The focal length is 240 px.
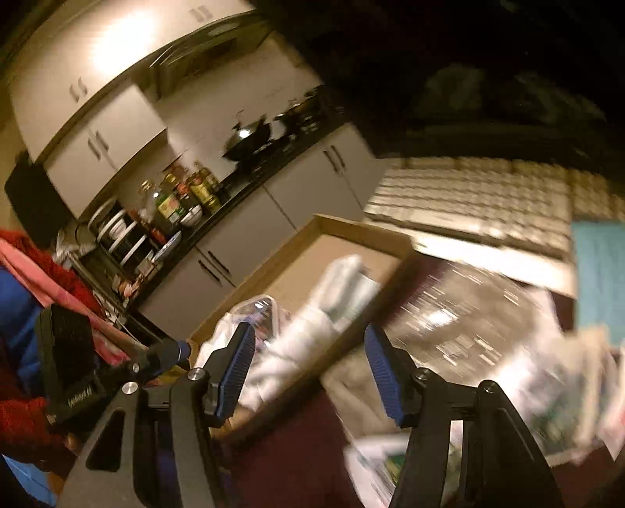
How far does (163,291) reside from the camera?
806 mm

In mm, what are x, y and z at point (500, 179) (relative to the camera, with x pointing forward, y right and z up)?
(205, 219, 100)

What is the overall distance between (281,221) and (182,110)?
0.910 metres

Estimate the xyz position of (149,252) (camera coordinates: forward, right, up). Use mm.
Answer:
(994, -782, 71)

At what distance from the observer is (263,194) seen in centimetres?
94.1

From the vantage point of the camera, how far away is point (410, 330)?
7.54 inches

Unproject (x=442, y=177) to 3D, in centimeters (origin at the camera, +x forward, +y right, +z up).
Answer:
(26.8, 17.0, 11.5)

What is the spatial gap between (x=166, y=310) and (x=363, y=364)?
88.3cm

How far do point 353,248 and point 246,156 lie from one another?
1.052m

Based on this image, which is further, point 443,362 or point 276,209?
point 276,209

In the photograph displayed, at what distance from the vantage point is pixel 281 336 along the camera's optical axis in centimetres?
20.7

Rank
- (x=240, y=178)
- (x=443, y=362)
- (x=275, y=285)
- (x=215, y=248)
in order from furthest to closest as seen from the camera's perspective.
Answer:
(x=240, y=178) → (x=215, y=248) → (x=275, y=285) → (x=443, y=362)

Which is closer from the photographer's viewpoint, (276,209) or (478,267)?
(478,267)

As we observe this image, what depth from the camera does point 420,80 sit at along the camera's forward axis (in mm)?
209

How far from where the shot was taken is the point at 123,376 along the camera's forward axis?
3.86 inches

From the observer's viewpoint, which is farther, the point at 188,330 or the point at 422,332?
the point at 188,330

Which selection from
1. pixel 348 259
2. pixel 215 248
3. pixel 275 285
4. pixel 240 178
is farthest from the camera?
pixel 240 178

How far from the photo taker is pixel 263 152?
1.229m

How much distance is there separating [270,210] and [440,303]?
87.7 centimetres

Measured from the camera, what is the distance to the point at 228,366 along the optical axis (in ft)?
0.267

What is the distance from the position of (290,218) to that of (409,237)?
84.8 centimetres

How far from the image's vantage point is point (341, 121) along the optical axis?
3.525 feet

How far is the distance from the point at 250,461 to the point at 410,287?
0.242m
